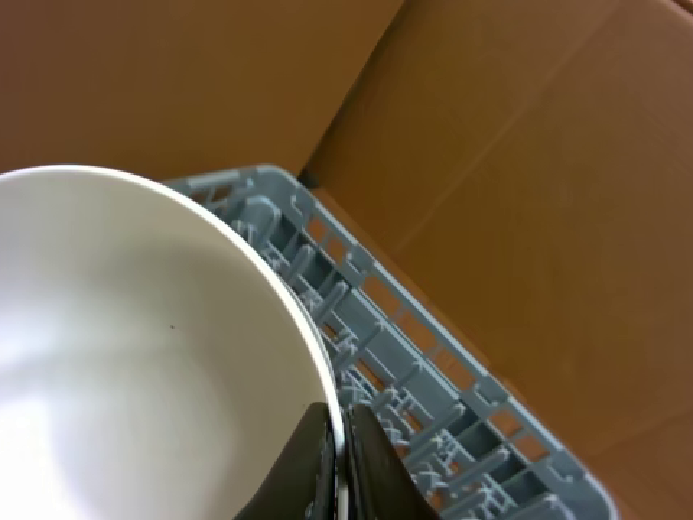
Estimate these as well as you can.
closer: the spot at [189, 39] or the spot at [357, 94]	the spot at [189, 39]
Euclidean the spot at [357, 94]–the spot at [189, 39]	12.3 inches
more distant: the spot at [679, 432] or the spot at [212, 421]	the spot at [679, 432]
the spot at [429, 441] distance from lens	17.9 inches
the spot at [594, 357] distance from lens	21.9 inches
